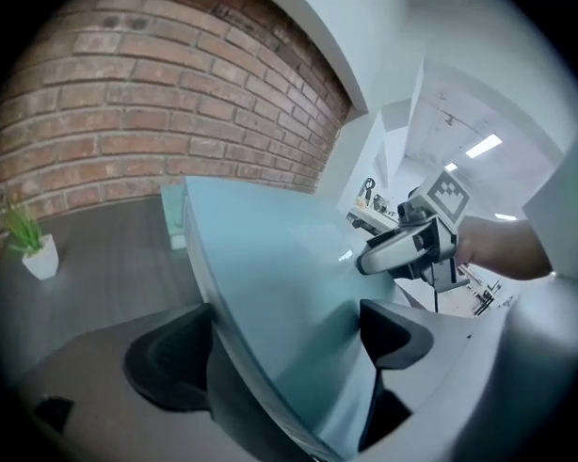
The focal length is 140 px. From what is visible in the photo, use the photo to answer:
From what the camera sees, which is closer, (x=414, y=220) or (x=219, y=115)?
(x=414, y=220)

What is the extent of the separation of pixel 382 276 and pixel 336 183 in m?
0.848

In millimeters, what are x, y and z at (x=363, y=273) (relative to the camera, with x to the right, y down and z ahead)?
(87, 49, 150)

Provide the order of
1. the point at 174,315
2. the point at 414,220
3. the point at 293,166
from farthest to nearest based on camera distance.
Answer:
the point at 293,166 > the point at 414,220 > the point at 174,315

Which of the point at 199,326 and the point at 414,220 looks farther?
the point at 414,220

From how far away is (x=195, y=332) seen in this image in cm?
6.9

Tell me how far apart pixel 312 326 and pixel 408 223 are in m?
0.202

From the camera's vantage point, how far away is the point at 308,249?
12.9 cm

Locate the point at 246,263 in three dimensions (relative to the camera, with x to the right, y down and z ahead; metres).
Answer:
(-0.030, 0.023, 0.096)

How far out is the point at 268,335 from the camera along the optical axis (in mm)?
72

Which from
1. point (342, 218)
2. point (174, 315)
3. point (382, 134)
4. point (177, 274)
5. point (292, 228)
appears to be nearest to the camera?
point (174, 315)

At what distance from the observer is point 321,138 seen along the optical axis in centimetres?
73.0

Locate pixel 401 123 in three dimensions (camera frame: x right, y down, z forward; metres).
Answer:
(0.868, -0.839, 0.777)

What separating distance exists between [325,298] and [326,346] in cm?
3.6

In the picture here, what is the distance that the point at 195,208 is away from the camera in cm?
10.3

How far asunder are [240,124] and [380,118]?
92.4cm

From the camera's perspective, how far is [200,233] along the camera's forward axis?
9.5 centimetres

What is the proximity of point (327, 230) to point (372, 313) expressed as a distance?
0.106m

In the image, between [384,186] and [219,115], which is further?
[384,186]

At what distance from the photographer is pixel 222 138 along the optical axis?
382mm

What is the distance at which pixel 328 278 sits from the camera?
0.391 feet

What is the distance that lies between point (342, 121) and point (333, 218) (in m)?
0.926

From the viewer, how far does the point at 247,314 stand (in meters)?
0.075
